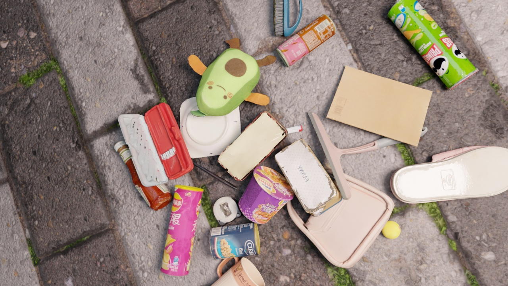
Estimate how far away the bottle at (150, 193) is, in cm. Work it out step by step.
Edges: (117, 141), (165, 206)
True size ~ 20.7 cm
Size in the image = sqrt((165 - 117)**2 + (206 - 141)**2) = 81 px
Focal length ~ 360 px
Depth = focal length * true size / size in the image = 360 * 20.7 / 81 = 92.0 cm
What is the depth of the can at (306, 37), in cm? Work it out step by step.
Edges: (281, 58), (332, 21)
True size ~ 15.7 cm
Size in the image = sqrt((332 - 281)**2 + (58 - 21)**2) = 63 px
Depth = focal length * true size / size in the image = 360 * 15.7 / 63 = 89.7 cm
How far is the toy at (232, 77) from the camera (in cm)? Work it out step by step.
Edges: (187, 59), (276, 59)
True size ~ 21.8 cm
Size in the image = 276 - 187 = 89 px
Depth = focal length * true size / size in the image = 360 * 21.8 / 89 = 88.2 cm
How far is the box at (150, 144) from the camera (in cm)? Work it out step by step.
Edges: (149, 109), (175, 179)
True size ~ 18.6 cm
Size in the image = sqrt((175 - 149)**2 + (179 - 109)**2) = 75 px
Depth = focal length * true size / size in the image = 360 * 18.6 / 75 = 89.3 cm
